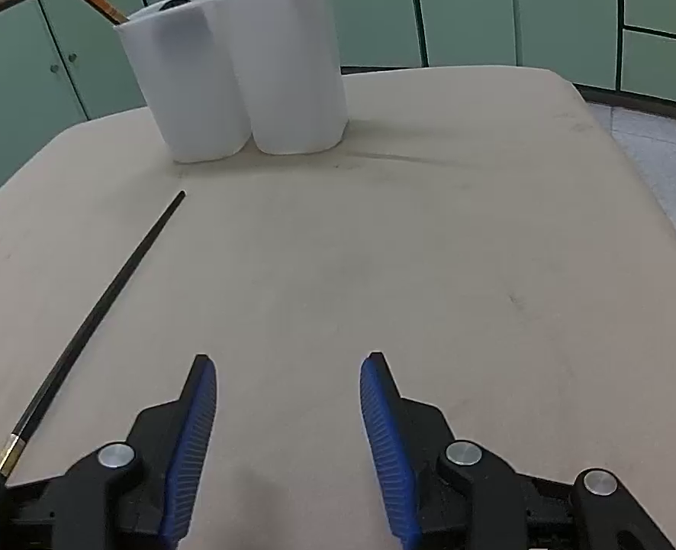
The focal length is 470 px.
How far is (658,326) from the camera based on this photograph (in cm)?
16.6

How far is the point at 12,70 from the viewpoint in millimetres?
1144

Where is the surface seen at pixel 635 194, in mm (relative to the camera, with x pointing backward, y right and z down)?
(-230, 175, -43)

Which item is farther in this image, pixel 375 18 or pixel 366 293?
pixel 375 18

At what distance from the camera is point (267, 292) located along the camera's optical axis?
0.224m

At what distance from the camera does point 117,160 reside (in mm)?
384

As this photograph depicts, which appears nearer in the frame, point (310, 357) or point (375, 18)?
point (310, 357)

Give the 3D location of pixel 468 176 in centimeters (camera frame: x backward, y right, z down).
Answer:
(-26.8, 7.8, -5.8)

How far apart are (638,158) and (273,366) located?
52.46 inches

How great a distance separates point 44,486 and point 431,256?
0.190 m

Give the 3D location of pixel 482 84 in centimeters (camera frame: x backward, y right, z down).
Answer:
(-36.9, 12.9, -16.2)

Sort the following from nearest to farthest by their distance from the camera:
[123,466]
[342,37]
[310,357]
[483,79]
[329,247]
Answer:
[123,466] < [310,357] < [329,247] < [483,79] < [342,37]

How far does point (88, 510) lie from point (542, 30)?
1679 mm

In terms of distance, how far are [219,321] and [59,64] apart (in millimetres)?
1570

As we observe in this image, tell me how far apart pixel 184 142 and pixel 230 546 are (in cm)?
28.6

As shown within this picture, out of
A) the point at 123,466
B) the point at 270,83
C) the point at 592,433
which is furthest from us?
the point at 270,83

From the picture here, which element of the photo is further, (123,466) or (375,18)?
(375,18)

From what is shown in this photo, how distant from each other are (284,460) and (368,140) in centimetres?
23.3

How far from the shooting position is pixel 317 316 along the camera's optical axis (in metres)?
0.207

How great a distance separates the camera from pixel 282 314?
212mm

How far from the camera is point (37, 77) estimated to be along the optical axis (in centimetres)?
122.7

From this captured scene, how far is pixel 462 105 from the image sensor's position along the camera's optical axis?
344 mm

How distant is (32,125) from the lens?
1.278 m
